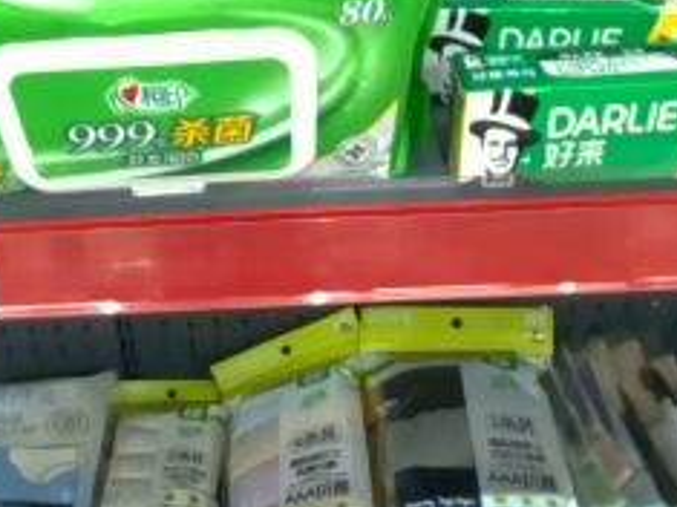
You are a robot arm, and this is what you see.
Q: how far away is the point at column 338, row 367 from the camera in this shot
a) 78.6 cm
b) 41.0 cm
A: a
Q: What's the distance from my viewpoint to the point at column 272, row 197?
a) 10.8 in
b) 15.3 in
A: b
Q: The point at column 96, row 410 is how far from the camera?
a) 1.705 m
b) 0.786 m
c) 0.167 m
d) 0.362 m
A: b
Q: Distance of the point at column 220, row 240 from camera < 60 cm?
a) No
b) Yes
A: b
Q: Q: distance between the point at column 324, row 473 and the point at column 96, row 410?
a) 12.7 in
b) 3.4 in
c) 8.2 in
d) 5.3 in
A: c
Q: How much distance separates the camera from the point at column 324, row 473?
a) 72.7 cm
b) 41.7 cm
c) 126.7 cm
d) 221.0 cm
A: a
